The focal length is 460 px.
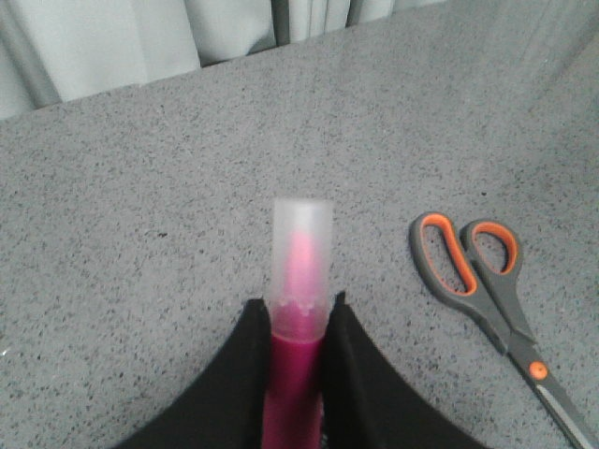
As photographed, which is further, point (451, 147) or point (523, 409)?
point (451, 147)

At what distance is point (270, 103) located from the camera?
1.355 feet

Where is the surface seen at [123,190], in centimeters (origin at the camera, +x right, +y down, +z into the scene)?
(-12.6, -1.1, 33.0)

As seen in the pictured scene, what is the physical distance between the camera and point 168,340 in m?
0.264

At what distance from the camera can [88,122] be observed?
0.370 meters

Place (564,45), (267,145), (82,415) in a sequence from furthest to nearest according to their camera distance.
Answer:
(564,45) → (267,145) → (82,415)

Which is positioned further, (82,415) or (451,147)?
(451,147)

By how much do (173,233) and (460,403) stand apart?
0.203m

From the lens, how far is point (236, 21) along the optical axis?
1.543 feet

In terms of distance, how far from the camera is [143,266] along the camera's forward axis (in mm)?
293

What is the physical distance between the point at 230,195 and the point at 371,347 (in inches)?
10.15

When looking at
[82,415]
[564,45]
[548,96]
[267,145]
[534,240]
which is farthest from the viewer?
[564,45]

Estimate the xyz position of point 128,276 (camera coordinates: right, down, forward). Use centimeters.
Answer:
(-10.6, 4.4, 28.7)

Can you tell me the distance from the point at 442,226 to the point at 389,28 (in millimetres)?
288

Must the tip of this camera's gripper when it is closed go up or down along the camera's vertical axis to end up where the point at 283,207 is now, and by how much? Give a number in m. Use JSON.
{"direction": "up", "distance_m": 0.033}

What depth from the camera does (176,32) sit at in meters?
0.402

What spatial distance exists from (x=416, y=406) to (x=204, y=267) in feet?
0.782

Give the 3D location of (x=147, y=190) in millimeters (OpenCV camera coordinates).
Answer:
(-110, -11, 332)

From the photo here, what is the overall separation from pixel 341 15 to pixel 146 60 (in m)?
0.246

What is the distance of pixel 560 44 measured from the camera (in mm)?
530

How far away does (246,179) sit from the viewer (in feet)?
1.152

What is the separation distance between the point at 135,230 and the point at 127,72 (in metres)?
0.159

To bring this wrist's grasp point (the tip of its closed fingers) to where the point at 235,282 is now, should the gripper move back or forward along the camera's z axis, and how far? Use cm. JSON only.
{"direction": "forward", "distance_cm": 17.6}

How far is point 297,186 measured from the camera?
1.154ft

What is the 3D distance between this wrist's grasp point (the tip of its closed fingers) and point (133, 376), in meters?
0.170

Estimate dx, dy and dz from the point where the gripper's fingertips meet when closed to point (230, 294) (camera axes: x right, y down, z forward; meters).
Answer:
(-0.043, 0.022, 0.170)

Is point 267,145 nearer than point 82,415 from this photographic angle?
No
